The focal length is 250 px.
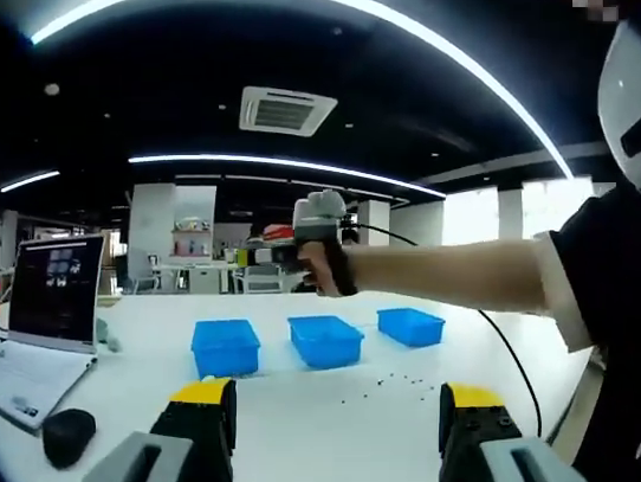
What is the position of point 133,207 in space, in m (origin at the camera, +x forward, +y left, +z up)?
(3.669, 3.516, 0.742)

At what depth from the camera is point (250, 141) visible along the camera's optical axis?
3287 mm

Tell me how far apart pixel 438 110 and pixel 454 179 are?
7.208ft

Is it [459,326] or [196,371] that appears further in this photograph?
[459,326]

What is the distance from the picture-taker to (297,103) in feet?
7.478

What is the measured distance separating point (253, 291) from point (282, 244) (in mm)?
2587

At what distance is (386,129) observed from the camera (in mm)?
2956

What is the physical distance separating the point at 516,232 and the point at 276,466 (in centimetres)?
510.5

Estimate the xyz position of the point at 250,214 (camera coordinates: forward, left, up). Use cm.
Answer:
(506.0, 147.3, 56.4)

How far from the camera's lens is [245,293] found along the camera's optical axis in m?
2.718

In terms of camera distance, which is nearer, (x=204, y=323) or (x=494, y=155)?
(x=204, y=323)

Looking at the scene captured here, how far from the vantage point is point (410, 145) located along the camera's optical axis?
10.818 feet

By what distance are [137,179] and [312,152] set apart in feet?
11.289

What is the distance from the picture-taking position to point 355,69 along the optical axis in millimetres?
1862

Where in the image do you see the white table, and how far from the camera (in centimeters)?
[325, 438], 21.4 centimeters

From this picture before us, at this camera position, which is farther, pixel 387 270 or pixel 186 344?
pixel 186 344

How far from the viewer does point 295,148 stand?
3621mm

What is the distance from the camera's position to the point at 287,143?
11.375 ft
